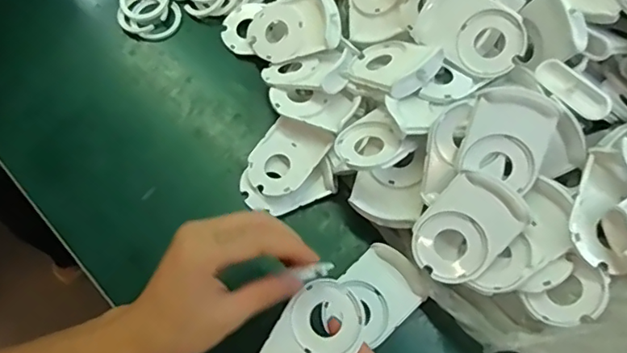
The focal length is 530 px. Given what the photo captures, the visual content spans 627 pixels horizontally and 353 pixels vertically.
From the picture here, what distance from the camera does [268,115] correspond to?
0.491 meters

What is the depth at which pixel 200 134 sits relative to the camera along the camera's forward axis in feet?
1.599

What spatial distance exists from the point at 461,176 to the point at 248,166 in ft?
0.606

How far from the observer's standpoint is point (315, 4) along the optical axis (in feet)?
1.593

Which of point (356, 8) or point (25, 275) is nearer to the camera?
point (356, 8)

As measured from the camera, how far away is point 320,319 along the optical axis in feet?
1.208

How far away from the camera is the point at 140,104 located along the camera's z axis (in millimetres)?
496

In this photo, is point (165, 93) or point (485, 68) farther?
point (165, 93)

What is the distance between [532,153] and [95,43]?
0.424 m

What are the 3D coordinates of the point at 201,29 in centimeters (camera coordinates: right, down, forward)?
(-11.6, -15.2, 53.3)

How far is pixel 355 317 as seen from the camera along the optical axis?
0.362 meters

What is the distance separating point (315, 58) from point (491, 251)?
229mm

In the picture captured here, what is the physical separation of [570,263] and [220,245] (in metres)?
0.240

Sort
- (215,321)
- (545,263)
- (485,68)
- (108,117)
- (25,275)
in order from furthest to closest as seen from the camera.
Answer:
(25,275) → (108,117) → (485,68) → (545,263) → (215,321)

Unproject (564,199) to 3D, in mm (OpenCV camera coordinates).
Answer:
(177, 16, 384)

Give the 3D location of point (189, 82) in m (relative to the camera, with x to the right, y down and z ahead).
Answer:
(-0.123, -0.092, 0.510)

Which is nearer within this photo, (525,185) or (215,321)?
(215,321)

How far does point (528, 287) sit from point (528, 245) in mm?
30

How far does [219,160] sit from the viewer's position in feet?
1.569

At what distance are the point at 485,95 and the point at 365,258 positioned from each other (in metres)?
0.163

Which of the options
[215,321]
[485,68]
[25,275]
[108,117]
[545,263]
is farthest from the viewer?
[25,275]

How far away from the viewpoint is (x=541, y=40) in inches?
16.70

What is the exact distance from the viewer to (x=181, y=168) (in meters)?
0.472
